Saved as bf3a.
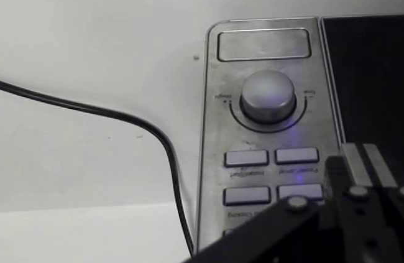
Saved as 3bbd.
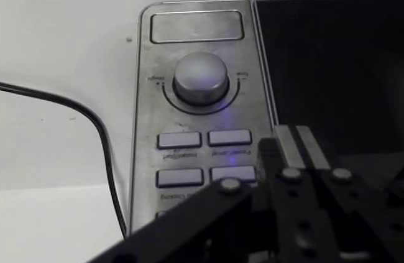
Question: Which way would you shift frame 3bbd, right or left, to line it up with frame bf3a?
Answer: right

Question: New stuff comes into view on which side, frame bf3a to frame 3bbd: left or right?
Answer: right

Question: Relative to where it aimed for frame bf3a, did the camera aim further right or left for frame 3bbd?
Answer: right

